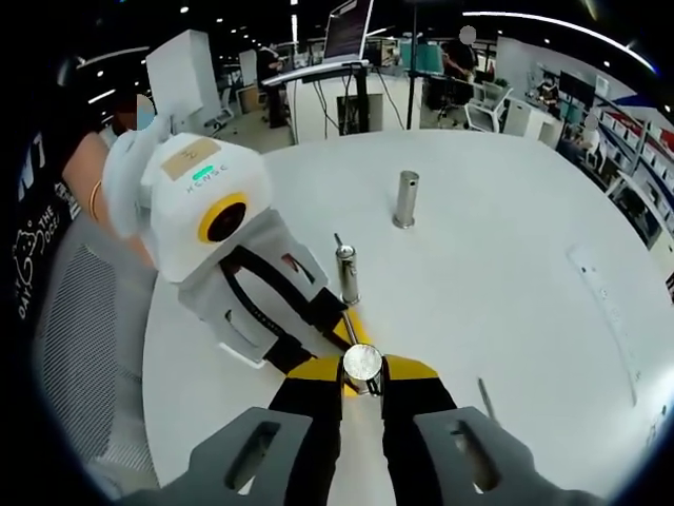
- camera depth of the loose cotter pin at (x=484, y=400) (inches): 5.0
- camera depth of pixel (x=212, y=397) (inches): 5.4
- camera depth of pixel (x=211, y=374) (inches): 5.9
